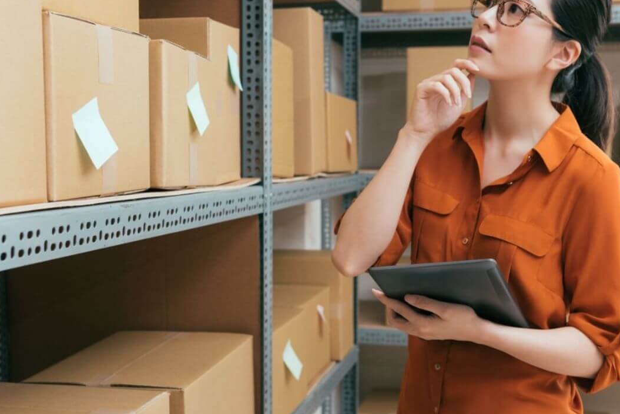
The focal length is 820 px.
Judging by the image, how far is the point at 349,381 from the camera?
2.84 metres

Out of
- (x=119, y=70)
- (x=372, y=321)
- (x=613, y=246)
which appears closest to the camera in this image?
(x=119, y=70)

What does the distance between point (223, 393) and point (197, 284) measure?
0.28 m

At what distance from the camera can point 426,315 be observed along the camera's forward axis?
1.42 meters

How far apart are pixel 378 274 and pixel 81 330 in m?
0.70

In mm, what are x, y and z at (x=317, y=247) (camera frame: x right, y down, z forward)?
(26, 154, 3141)

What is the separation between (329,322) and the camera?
8.04ft

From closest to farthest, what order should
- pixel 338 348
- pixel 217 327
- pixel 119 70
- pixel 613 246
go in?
1. pixel 119 70
2. pixel 613 246
3. pixel 217 327
4. pixel 338 348

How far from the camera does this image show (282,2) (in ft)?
8.35

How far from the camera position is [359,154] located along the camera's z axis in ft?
10.3

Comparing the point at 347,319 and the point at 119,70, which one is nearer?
the point at 119,70

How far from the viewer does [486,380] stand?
1.39 m

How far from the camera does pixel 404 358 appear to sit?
10.9 ft

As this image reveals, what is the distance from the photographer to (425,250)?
4.86 feet

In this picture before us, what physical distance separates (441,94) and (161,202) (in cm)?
53

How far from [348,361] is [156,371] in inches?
54.1

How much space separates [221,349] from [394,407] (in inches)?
61.6

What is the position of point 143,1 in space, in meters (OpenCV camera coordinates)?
(-0.35, -0.43, 1.69)

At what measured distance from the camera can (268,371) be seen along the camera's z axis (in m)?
1.66

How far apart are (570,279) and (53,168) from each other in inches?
33.7

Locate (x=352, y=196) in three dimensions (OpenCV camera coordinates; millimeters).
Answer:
(152, -39, 2930)

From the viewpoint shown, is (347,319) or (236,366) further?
(347,319)

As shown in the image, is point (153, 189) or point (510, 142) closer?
point (153, 189)
